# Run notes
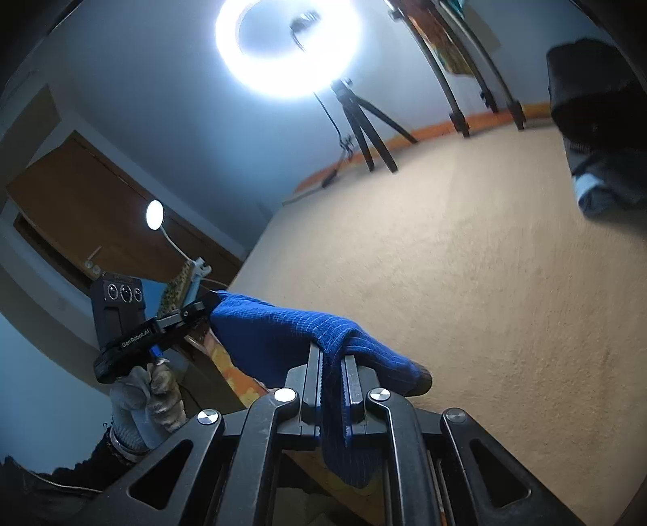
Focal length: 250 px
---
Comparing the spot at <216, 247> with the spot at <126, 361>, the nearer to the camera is the spot at <126, 361>.
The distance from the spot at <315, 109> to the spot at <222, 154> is 54 cm.
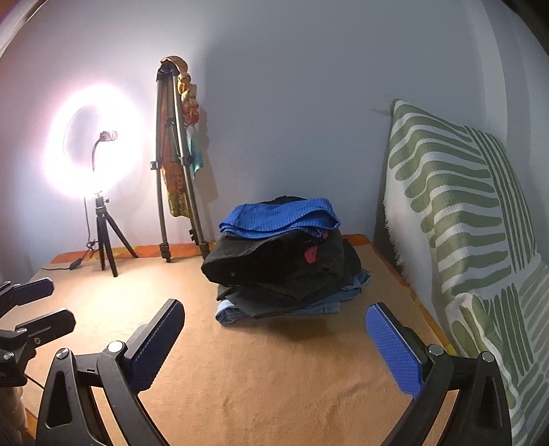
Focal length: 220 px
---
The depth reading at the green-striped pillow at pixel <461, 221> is 36 cm.
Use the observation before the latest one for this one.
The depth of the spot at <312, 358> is 11 cm.
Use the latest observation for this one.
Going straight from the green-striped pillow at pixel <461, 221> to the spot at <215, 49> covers 71 cm.
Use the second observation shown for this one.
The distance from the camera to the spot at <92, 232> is 59 cm.
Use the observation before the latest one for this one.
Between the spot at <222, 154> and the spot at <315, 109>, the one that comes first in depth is the spot at <315, 109>.
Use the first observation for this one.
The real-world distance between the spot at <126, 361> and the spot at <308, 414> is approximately 20 cm.
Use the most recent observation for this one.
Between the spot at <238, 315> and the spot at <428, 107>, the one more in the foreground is the spot at <238, 315>.
